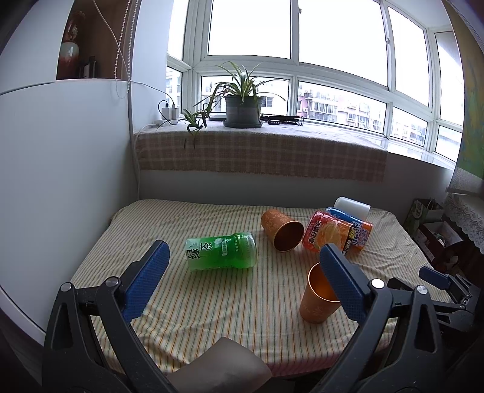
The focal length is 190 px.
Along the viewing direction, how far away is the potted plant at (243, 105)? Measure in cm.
59.5 cm

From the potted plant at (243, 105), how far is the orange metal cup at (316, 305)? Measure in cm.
60.4 cm

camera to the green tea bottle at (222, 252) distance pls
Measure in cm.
29.2 cm

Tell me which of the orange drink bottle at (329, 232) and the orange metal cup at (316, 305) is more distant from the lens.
the orange drink bottle

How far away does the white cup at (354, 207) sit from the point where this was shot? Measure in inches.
15.9 in

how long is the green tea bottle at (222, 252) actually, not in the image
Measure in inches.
4.6 in

